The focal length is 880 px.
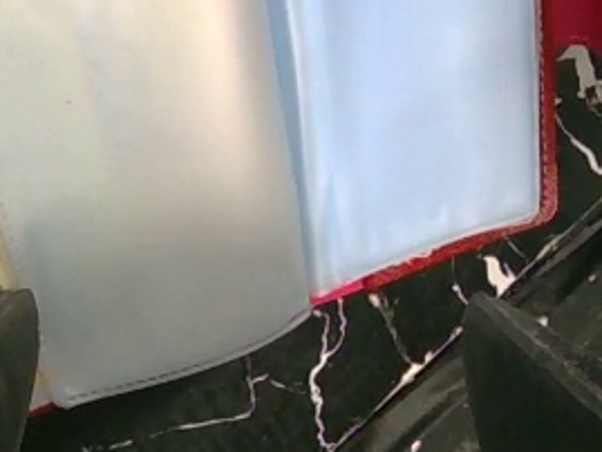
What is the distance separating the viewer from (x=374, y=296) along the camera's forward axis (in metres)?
0.204

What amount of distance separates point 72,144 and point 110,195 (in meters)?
0.011

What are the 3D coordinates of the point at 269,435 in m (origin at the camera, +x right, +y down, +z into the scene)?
(-0.007, 0.047, 0.198)

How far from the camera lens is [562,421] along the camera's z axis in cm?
10.2

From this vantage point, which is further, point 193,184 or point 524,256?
point 524,256

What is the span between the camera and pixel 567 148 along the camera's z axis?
0.748 ft

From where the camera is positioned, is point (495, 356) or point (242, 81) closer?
point (495, 356)

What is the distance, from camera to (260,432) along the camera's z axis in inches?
7.70

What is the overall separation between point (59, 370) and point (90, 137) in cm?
4.2

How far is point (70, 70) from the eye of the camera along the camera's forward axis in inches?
5.58

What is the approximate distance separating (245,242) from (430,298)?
6.5cm

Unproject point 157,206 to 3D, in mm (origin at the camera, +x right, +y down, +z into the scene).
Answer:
(-26, -3, 155)

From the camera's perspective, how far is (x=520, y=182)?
0.202 m

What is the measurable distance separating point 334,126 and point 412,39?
0.080 ft

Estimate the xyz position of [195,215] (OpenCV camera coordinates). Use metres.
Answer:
(-0.019, -0.002, 0.159)

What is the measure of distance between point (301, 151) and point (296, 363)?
5.2cm

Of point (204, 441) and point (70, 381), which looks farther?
point (204, 441)

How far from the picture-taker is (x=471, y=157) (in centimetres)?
19.3

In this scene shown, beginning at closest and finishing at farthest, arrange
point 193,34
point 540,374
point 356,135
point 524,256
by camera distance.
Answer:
point 540,374, point 193,34, point 356,135, point 524,256

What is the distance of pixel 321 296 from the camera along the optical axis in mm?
185

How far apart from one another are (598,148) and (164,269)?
13.2 cm

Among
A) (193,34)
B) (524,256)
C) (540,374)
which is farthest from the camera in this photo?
(524,256)

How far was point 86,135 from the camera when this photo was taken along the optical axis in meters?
0.145
